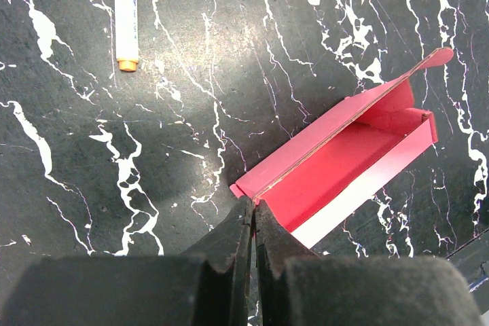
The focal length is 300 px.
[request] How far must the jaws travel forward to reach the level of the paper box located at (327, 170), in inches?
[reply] 2
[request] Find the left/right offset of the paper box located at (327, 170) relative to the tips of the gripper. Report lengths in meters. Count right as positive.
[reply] 0.05
